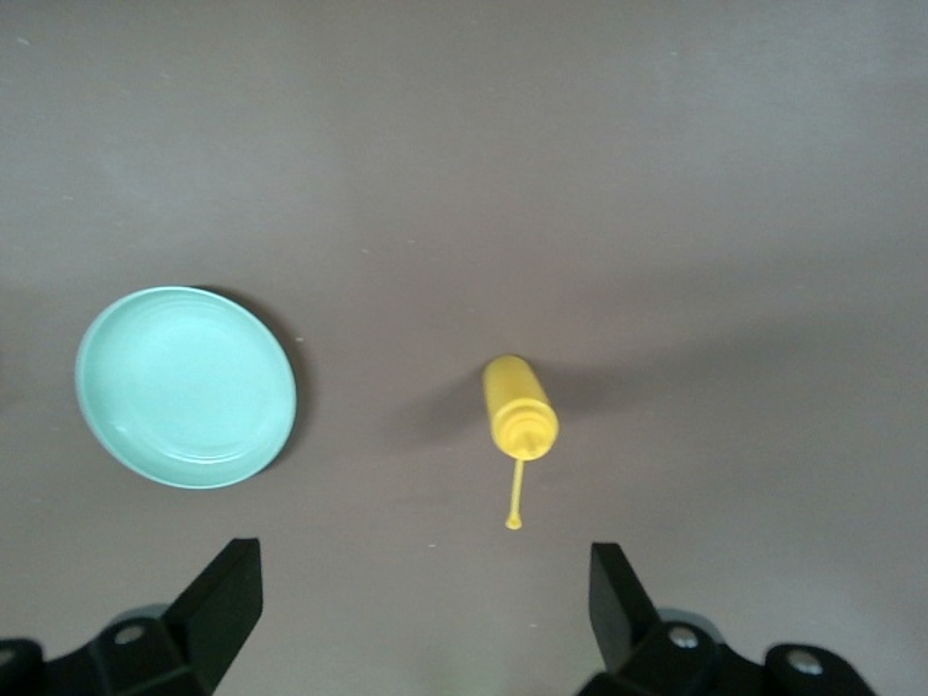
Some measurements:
Tell me which way, left or right, the TCP should go for the yellow squeeze bottle. Answer in a sentence. Relative to my fingers, the yellow squeeze bottle is on my right.
How much more forward travel do the fingers need to be level with the yellow squeeze bottle? Answer in a sentence. The approach depth from the fingertips to the yellow squeeze bottle is about 0.239 m.
